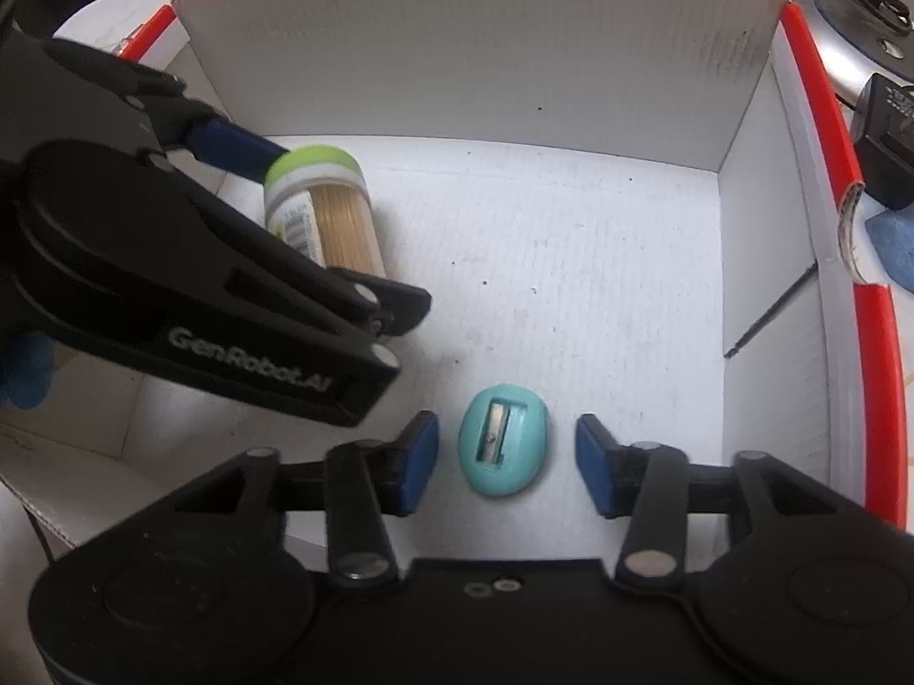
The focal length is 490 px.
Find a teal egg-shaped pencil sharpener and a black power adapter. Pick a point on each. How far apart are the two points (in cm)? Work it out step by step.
Teal egg-shaped pencil sharpener: pixel (505, 441), depth: about 16.4 cm
Black power adapter: pixel (896, 152), depth: about 19.6 cm
Gap in the image plane: about 25.3 cm
Depth gap = 19.6 - 16.4 = 3.2 cm
Straight-line distance = sqrt(gap in the image plane^2 + depth gap^2) = sqrt(25.3^2 + 3.2^2) = 25.5 cm
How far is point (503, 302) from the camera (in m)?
0.207
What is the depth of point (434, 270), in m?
0.214
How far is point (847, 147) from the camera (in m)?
0.103
